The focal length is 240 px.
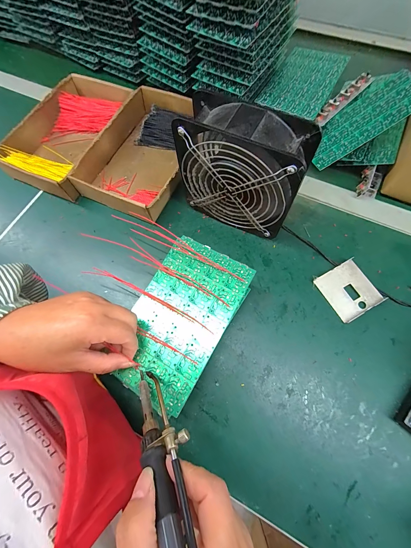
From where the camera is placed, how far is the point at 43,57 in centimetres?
61.3

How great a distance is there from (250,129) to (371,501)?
40.6cm

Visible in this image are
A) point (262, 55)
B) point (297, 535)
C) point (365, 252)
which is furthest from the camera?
point (262, 55)

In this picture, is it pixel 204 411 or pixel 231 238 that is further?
pixel 231 238

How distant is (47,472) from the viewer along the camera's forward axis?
183 mm

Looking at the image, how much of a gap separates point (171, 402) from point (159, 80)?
565mm

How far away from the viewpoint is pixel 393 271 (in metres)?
0.334

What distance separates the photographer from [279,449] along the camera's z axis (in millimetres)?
270

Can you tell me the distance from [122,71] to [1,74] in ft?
0.961

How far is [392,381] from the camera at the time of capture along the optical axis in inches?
11.28

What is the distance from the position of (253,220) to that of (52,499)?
33.7 cm

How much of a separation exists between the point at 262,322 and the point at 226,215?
16.1 cm

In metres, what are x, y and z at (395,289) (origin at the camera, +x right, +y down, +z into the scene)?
(0.261, 0.021, 0.326)

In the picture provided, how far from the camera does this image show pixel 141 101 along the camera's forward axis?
43.9 cm

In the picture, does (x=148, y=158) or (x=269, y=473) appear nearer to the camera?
(x=269, y=473)

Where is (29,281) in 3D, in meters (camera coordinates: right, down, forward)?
(-0.199, 0.008, 0.269)

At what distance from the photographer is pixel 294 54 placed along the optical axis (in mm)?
451

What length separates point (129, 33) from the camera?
45.6 centimetres

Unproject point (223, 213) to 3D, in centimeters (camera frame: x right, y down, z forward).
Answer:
(2.7, -8.9, 35.1)

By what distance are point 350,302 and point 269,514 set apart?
0.259 metres

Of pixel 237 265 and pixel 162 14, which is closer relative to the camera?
pixel 237 265

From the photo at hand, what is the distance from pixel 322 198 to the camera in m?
0.381

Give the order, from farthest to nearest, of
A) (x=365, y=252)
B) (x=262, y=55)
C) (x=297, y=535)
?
(x=262, y=55) > (x=365, y=252) > (x=297, y=535)
